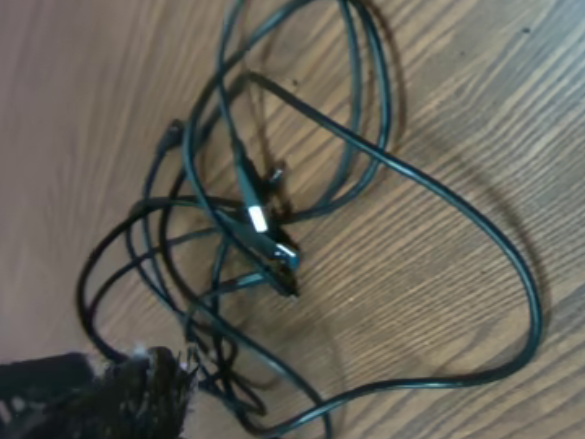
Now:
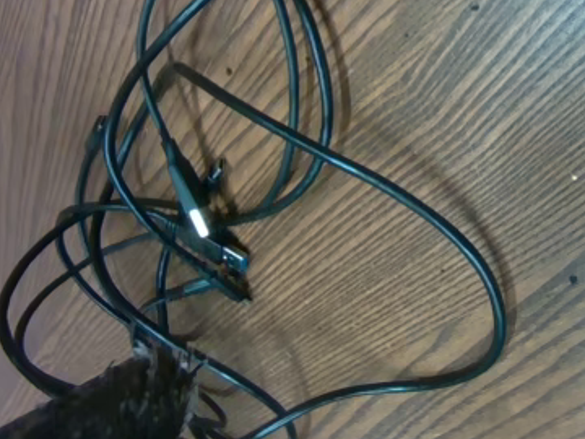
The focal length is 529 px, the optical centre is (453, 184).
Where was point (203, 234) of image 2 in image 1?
[261, 231]
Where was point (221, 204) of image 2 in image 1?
[277, 204]
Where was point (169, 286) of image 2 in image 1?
[224, 279]
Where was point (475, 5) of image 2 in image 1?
[527, 28]
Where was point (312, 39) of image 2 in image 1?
[376, 55]
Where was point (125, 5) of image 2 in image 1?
[206, 21]
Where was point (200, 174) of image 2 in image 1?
[262, 175]
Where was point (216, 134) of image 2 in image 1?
[279, 139]
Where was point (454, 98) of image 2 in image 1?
[503, 111]
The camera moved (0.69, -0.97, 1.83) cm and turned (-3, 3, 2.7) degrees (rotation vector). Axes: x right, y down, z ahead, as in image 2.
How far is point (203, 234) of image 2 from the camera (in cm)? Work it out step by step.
Same point in image 1: (261, 231)
Lens distortion: small
Without the rotation = (261, 231) rotated by (3, -3, -2.7) degrees = (232, 214)
Disparity in x = 232 - 203 = 29 px
Pixels from centre = 232 - 453 = -221 px
Depth = (focal length * move right - pixels from centre * move ahead) / disparity = (529 * 0.69 - (-221) * 1.83) / 29 = (365.01 - (-404.43)) / 29 = 769.44 / 29 = 26.5 cm
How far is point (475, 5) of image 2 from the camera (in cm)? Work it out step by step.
Same point in image 1: (527, 28)
Lens distortion: small
Without the rotation = (527, 28) rotated by (3, -3, -2.7) degrees = (492, -4)
Disparity in x = 492 - 475 = 17 px
Pixels from centre = 492 - 453 = 39 px
Depth = (focal length * move right - pixels from centre * move ahead) / disparity = (529 * 0.69 - 39 * 1.83) / 17 = (365.01 - 71.37) / 17 = 293.64 / 17 = 17.3 cm
